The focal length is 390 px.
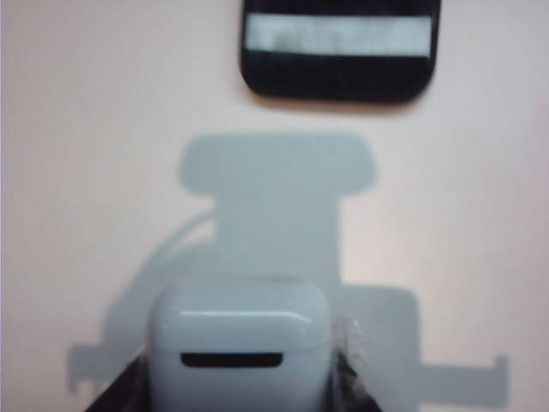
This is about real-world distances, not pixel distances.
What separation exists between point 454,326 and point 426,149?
0.07 metres

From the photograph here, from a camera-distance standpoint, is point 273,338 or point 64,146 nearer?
point 273,338

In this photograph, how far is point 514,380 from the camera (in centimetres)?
15.4

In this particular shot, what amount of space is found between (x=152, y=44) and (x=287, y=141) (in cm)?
7.9

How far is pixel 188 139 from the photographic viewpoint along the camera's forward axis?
17.7cm

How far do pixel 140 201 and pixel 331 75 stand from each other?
0.10 meters

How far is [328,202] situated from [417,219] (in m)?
0.04

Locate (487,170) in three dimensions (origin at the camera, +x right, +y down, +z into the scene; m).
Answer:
(0.085, -0.014, 0.160)

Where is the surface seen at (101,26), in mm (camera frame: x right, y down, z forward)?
(-84, -84, 185)

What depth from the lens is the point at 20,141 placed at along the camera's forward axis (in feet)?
0.62

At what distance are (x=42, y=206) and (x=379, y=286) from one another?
0.16 m

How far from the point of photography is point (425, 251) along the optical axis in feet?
0.53

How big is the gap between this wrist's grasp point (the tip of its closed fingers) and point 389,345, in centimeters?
8.8

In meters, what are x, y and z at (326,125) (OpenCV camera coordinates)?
(0.020, -0.034, 0.169)

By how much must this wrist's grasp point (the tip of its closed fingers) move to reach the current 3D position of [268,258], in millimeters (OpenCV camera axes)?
(4, -14, 74)

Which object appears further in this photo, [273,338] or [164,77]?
[164,77]

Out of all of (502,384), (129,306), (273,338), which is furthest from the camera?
(129,306)

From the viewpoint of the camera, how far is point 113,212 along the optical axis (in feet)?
0.59

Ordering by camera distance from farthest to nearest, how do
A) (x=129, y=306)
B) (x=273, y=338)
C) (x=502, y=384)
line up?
1. (x=129, y=306)
2. (x=502, y=384)
3. (x=273, y=338)

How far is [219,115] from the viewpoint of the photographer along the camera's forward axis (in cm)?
17.6

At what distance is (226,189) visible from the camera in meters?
0.17

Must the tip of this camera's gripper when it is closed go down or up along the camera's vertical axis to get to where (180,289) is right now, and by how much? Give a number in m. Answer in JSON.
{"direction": "up", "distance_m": 0.017}

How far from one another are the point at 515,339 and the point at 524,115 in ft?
0.29

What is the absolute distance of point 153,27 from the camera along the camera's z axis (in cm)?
18.2

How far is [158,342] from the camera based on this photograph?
0.277 ft

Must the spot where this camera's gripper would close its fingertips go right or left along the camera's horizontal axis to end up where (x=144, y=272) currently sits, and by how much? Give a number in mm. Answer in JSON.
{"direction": "left", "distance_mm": 52}
